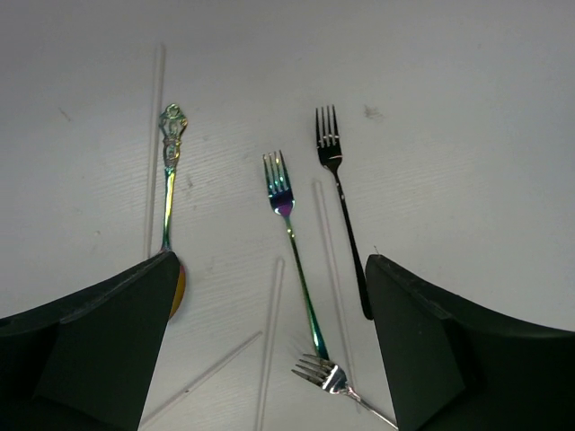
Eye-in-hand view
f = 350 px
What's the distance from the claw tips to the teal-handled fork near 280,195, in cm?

19.5

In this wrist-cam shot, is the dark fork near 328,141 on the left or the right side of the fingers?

right

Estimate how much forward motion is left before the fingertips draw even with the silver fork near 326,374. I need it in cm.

1.9

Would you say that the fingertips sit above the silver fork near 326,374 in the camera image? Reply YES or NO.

YES.

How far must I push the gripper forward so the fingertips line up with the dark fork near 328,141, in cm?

19.7

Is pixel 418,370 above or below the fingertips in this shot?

Below.

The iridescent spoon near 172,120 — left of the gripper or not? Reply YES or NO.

YES.

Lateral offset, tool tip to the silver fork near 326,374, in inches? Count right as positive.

1.8

